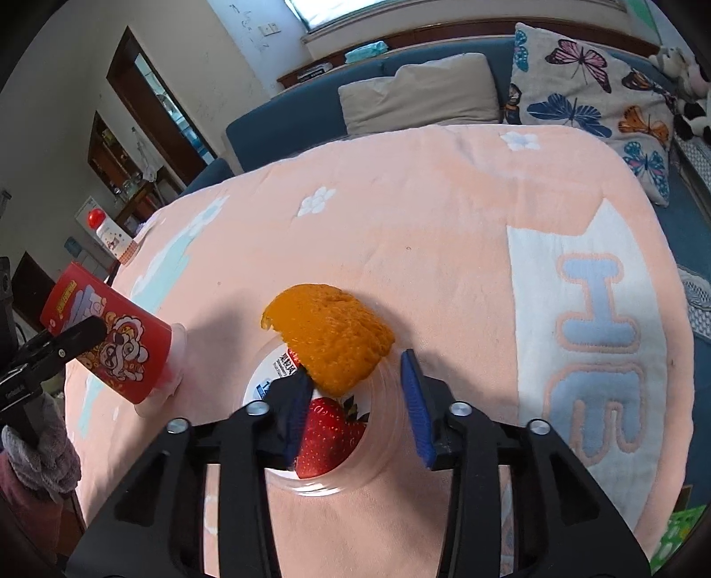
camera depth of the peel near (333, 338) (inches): 4.5
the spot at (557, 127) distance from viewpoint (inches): 7.5
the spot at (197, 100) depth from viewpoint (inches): 51.2
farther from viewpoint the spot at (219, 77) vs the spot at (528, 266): spot at (219, 77)
